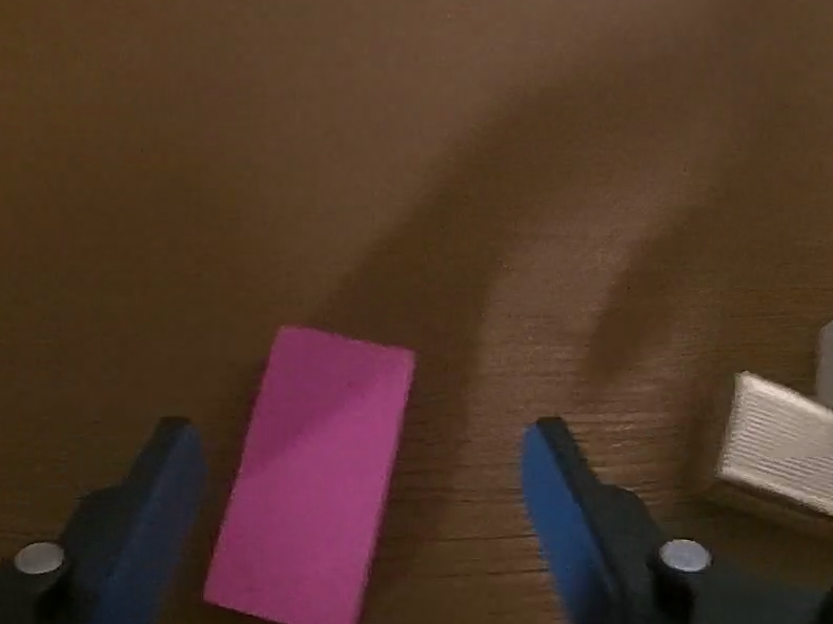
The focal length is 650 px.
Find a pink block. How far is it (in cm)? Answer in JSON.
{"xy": [313, 480], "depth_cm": 14.3}
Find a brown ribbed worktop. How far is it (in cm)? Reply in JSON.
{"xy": [161, 128], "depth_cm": 20.7}
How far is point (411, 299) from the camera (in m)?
0.180
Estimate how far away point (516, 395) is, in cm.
16.7
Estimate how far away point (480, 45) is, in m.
0.226
